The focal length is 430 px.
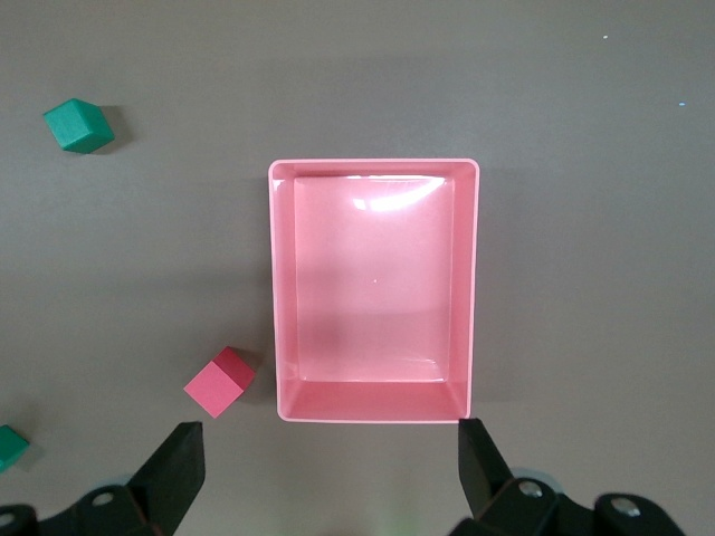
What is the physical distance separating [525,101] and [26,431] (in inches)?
34.78

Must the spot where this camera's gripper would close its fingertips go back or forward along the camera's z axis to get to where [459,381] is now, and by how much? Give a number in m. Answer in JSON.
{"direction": "forward", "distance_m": 0.410}

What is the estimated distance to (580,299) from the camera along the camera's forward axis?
602 millimetres

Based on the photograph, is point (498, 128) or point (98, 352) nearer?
point (498, 128)

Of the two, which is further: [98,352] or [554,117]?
[98,352]

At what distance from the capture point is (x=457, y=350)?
1.899 ft

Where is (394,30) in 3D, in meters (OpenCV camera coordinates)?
(0.045, -0.309, 0.554)

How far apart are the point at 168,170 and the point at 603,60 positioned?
0.595m

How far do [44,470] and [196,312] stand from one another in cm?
37.1

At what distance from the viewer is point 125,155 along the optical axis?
0.594 metres

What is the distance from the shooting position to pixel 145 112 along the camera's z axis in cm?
58.3

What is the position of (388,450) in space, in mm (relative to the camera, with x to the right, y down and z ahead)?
(43, 273, 651)

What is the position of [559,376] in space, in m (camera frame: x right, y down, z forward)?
(0.288, 0.155, 0.621)

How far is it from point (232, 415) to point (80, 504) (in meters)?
0.588

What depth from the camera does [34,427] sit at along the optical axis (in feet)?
2.189

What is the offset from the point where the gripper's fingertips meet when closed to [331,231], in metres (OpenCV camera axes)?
(-0.029, -0.112, 0.435)

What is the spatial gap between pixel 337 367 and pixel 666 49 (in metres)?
0.604

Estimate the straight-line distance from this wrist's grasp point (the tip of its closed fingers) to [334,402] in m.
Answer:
0.434

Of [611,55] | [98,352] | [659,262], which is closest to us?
[611,55]

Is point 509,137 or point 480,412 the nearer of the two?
point 509,137

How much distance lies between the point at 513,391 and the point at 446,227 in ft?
0.856

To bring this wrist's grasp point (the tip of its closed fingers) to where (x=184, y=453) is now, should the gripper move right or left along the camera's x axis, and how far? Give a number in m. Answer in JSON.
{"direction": "left", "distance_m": 0.044}

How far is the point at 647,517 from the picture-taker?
3.60 inches

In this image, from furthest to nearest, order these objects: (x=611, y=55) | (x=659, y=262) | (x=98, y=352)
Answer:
1. (x=98, y=352)
2. (x=659, y=262)
3. (x=611, y=55)

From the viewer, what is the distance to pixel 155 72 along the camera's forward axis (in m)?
0.574

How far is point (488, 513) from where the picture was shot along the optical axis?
9.6 cm

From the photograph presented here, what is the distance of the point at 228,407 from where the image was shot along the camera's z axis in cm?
65.0
